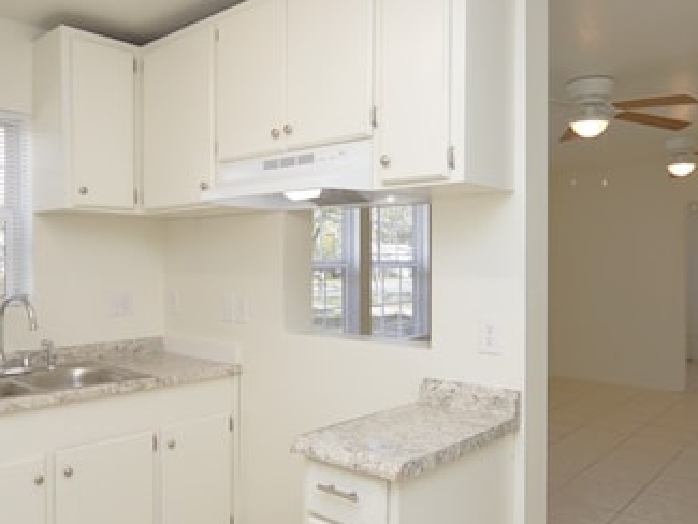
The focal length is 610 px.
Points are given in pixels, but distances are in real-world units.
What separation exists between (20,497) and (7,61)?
1968 millimetres

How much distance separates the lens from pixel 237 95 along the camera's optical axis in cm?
251

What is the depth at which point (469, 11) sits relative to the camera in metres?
1.82

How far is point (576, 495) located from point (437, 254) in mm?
2421

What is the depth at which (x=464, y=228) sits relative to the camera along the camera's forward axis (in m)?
2.18

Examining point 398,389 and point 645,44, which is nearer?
point 398,389

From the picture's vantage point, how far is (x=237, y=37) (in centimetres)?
251

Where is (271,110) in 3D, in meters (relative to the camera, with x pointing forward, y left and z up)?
(2.36, 0.30, 0.59)

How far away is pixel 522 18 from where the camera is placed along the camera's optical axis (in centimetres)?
203

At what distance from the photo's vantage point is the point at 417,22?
1888mm

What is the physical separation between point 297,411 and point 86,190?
141 centimetres

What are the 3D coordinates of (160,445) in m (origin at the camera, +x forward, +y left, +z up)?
(2.70, 0.83, -0.81)

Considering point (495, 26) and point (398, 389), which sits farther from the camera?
point (398, 389)

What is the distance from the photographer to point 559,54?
3.30 m

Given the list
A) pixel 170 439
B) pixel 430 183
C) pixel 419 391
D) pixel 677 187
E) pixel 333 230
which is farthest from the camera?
pixel 677 187

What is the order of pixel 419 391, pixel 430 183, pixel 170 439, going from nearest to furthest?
pixel 430 183
pixel 419 391
pixel 170 439

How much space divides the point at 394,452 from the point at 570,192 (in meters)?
6.53

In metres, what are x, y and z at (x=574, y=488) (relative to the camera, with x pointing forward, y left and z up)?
(3.91, -1.46, -1.47)

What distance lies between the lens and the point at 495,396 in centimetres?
207

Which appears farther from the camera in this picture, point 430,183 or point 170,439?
point 170,439

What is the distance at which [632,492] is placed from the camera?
382cm

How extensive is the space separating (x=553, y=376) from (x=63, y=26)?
22.1ft

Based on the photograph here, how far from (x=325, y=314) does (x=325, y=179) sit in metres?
2.27
